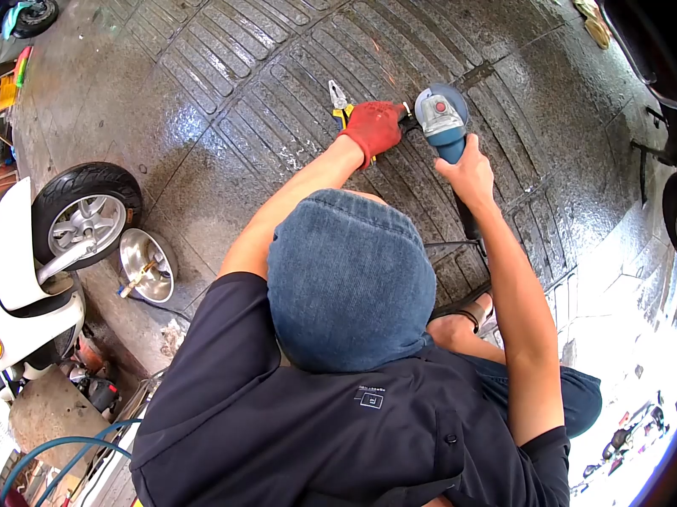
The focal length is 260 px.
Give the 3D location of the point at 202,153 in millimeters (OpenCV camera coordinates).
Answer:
(-335, -250, 549)

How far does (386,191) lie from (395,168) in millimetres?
54

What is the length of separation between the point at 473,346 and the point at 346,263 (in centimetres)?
48.3

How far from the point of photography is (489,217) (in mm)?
329

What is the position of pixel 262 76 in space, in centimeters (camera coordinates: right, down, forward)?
(-15.9, -39.2, 45.9)

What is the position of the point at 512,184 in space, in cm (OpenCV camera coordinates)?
(40.4, -15.5, 48.7)

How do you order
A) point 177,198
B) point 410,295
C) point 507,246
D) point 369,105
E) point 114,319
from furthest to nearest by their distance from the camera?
point 114,319, point 177,198, point 369,105, point 507,246, point 410,295

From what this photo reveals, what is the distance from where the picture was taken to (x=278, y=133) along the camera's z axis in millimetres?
515

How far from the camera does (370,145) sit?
371 millimetres

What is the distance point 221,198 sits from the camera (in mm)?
595

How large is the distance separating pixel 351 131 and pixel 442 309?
1.636 ft

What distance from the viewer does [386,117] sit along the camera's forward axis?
374 millimetres

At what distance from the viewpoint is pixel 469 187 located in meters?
0.355

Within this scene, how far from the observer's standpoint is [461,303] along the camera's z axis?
0.605 metres

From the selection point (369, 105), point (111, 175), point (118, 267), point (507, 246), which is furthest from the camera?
point (118, 267)

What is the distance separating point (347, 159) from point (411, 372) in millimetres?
289

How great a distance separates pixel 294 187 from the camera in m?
0.331

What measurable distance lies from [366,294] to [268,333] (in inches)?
5.06

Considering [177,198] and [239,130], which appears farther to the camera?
[177,198]

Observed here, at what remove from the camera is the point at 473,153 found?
36.0 centimetres

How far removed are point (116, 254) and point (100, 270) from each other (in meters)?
0.188

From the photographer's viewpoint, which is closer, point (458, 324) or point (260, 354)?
point (260, 354)

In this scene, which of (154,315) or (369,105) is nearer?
(369,105)
